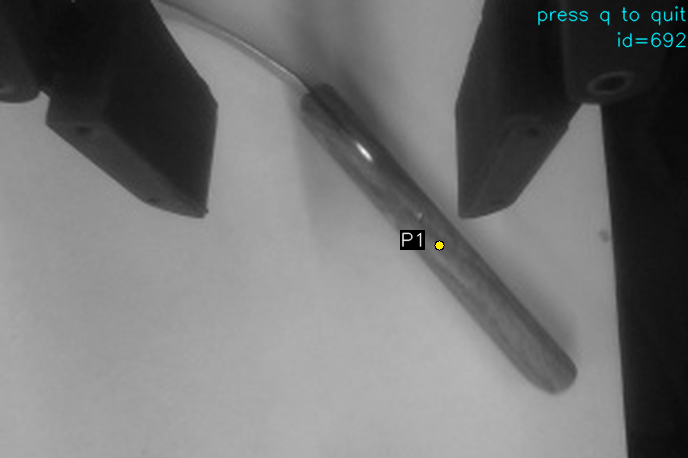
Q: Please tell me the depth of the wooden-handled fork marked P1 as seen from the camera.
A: About 13.5cm
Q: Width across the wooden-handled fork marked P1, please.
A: About 1.1cm
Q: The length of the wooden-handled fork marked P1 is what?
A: About 10.1cm
